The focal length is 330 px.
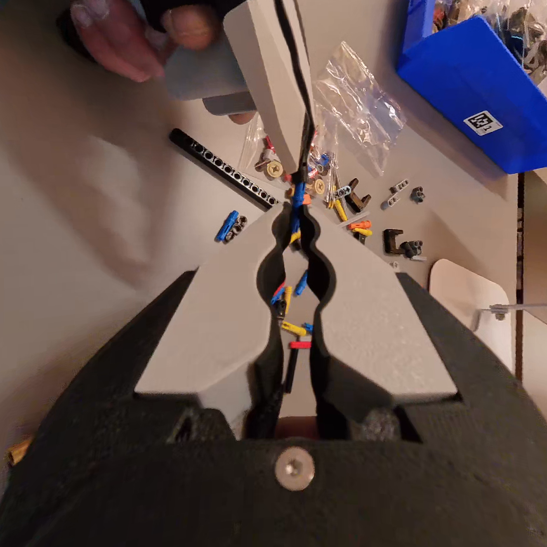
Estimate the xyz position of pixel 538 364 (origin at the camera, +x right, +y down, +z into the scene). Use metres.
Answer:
(0.369, 0.121, 0.449)

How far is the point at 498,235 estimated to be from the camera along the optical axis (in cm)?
43.4

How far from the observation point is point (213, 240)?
23.4 centimetres

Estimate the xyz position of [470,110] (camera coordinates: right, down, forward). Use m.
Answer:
(0.245, -0.203, 0.371)

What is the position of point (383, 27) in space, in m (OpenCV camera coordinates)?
(0.132, -0.293, 0.353)

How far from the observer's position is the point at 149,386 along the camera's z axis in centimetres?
6.9

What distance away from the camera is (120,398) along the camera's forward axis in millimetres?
68

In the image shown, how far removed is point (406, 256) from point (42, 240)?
0.980 ft

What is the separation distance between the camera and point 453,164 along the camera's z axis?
0.398 meters

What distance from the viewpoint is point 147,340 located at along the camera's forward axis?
0.078 m

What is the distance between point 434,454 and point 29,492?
6.1 centimetres

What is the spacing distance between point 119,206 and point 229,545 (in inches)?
7.74

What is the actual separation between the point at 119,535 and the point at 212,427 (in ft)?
0.058

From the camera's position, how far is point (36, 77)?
18.8 centimetres

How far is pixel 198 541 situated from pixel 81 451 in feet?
0.086

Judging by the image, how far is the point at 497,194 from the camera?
0.448m

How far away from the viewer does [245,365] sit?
7.1 cm
